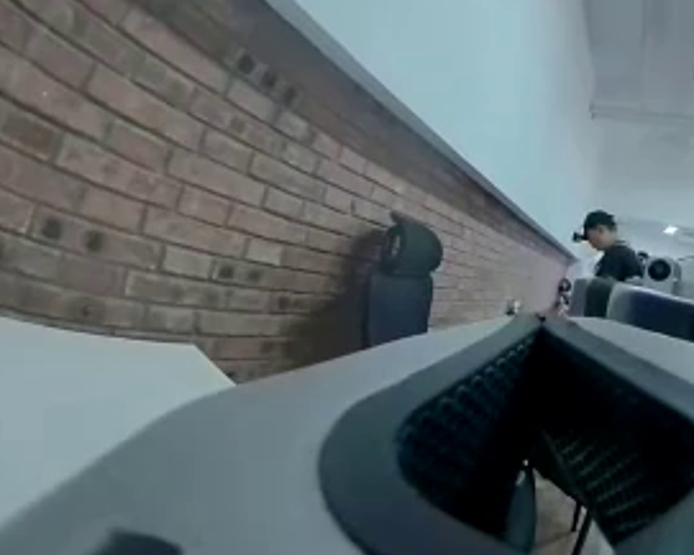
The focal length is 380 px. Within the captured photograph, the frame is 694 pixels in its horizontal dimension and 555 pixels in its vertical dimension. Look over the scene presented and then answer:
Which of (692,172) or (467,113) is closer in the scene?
(467,113)

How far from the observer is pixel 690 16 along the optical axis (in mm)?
1482

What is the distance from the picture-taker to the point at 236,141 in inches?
33.11

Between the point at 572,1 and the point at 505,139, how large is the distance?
133.5 centimetres

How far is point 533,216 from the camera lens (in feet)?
7.152

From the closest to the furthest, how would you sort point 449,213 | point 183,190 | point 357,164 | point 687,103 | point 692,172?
point 183,190
point 357,164
point 449,213
point 687,103
point 692,172

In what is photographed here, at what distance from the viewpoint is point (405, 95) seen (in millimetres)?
948

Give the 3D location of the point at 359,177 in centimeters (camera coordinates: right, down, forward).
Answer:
(2.8, -28.6, 115.8)

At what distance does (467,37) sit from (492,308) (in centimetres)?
178.8

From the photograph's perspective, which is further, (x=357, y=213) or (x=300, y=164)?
(x=357, y=213)

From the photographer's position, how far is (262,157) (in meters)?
0.900

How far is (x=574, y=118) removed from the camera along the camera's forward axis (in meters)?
2.489

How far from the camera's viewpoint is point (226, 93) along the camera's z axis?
0.777 meters

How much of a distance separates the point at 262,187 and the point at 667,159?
4874 millimetres

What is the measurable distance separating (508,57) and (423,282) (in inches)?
38.18

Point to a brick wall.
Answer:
[24, 118]

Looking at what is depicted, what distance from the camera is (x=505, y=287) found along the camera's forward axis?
254.4 centimetres

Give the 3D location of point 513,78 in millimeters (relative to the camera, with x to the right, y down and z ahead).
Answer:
(665, -837, 1394)
